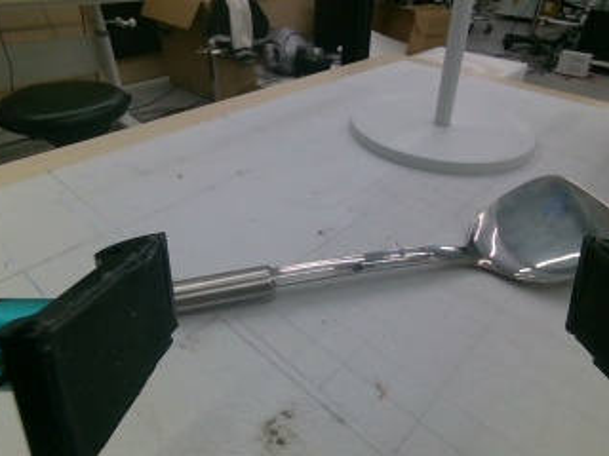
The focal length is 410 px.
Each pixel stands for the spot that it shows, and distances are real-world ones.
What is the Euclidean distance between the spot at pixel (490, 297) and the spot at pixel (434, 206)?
Approx. 11.0 centimetres.

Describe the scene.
A shiny metal spatula with a teal handle end lies across a marked white tabletop, between two black gripper fingers. A white round base with an upright pole stands behind it on the table. In the background are a dark round stool, cardboard boxes and other clutter on the floor.

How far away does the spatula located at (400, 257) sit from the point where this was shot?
Approx. 28.3 centimetres.

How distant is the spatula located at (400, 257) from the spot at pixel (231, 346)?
Approx. 12.7 centimetres.

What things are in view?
A metal spatula, black gripper fingers, a white table, a white round base with a pole, a dark stool and cardboard boxes.

